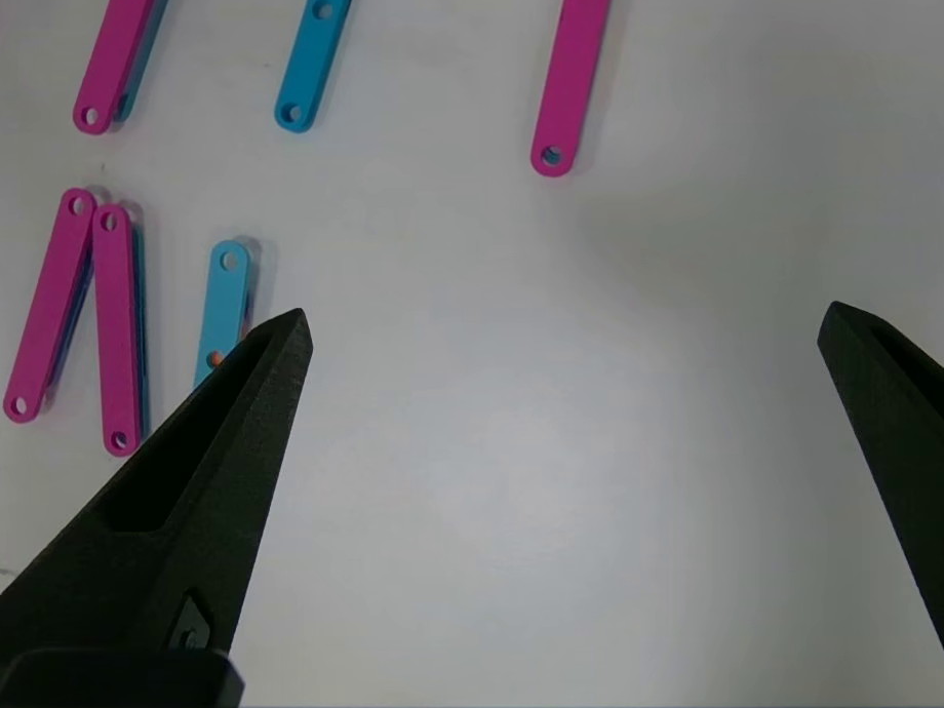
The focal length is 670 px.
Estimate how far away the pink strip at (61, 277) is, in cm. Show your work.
Real size ≈ 13.0 cm
Endpoints: (20, 422), (86, 191)
Size in pixels = √((86 − 20)² + (422 − 191)²) = 240 px
Distance from the camera = focal length × real size ÷ size in pixels = 670 × 13.0 ÷ 240 = 36.3 cm
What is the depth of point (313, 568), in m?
0.339
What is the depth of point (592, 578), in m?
0.314
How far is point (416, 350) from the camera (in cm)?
32.3
